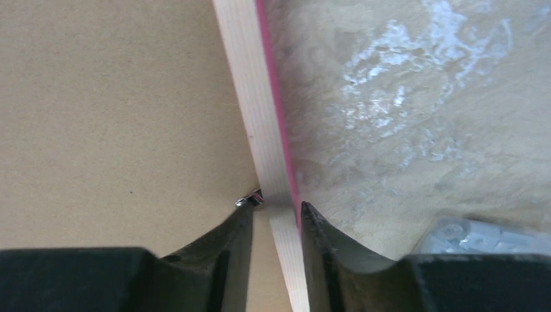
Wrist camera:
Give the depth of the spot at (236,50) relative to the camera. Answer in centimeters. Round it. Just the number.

11

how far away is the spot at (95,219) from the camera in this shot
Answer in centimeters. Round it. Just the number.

18

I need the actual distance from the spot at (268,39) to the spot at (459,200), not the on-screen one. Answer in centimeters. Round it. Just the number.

13

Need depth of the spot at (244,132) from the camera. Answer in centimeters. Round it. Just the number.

14

